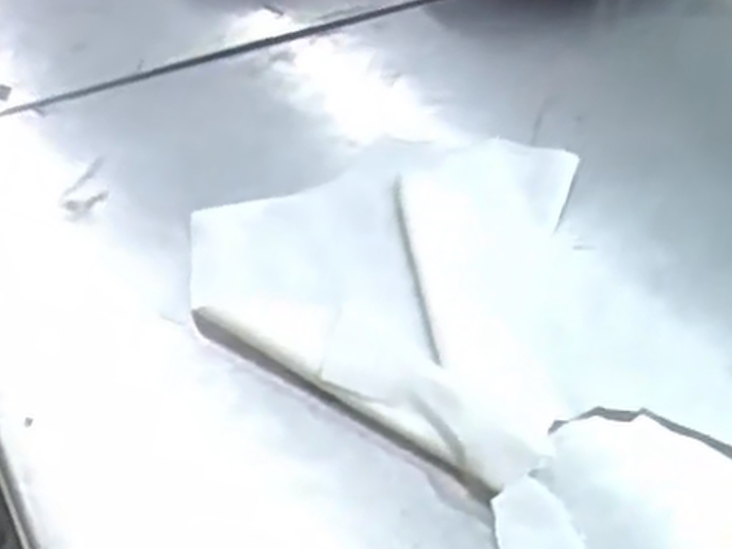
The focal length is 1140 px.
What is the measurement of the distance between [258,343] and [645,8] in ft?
0.902

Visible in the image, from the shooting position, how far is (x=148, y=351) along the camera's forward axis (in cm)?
34.9

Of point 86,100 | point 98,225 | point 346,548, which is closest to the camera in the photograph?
point 346,548

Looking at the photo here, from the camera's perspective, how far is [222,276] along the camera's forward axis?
363mm

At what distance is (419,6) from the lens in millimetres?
495

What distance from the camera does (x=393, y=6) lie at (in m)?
0.500

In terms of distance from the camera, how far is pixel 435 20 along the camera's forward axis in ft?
1.621

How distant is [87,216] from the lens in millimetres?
386

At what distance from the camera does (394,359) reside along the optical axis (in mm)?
335

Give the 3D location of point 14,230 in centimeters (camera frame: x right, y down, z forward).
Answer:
(-11.9, -1.5, 38.1)

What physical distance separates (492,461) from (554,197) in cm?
12.6

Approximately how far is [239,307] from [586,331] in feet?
0.357

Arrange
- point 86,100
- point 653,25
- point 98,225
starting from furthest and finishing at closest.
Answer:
point 653,25, point 86,100, point 98,225

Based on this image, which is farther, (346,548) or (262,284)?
(262,284)

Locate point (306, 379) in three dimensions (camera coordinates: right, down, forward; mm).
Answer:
(-18, 31, 335)

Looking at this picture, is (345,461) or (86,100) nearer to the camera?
(345,461)

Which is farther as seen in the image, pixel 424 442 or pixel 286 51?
pixel 286 51

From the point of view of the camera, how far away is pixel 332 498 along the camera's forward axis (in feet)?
1.032

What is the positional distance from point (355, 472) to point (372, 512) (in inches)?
0.51

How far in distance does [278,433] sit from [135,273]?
0.248ft

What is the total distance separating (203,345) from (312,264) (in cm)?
4.9

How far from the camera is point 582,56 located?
1.582 ft

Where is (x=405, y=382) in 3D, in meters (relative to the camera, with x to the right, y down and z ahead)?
(0.011, 0.031, 0.326)
